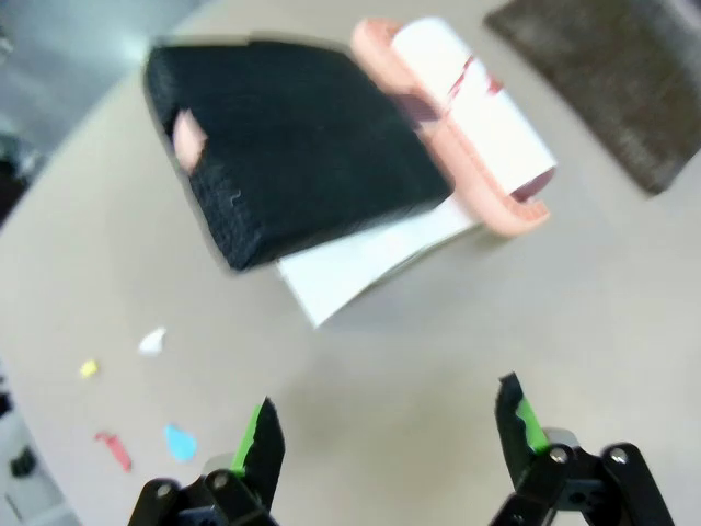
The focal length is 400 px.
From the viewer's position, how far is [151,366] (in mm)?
253

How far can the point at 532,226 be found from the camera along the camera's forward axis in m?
0.170

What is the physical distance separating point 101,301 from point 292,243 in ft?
0.807

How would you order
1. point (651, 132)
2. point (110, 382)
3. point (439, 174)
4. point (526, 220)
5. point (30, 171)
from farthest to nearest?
1. point (30, 171)
2. point (110, 382)
3. point (651, 132)
4. point (526, 220)
5. point (439, 174)

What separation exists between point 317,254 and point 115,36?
1487 mm

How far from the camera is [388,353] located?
22.8 cm

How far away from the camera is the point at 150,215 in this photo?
10.21 inches

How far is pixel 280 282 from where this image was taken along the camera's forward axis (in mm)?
241

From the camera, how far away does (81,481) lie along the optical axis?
264 millimetres

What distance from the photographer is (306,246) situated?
3.99 inches

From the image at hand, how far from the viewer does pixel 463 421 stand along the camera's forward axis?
0.219 metres

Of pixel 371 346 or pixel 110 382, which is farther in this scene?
pixel 110 382

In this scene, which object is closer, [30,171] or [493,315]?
[493,315]

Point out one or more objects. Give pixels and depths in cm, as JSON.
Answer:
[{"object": "pink-framed lint roller", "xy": [473, 123], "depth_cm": 17.1}, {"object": "tan bench", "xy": [613, 318], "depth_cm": 20.6}, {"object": "brown cloth", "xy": [613, 77], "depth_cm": 20.3}, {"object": "blurred black block", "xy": [290, 148], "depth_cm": 10.1}]

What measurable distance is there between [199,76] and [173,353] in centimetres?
20.5

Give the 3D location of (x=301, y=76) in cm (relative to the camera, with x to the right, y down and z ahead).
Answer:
(-1.6, -6.2, 11.8)

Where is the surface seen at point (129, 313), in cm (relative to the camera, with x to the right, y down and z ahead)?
(-16.0, 3.2, 25.8)

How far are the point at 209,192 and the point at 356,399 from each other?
0.567 feet
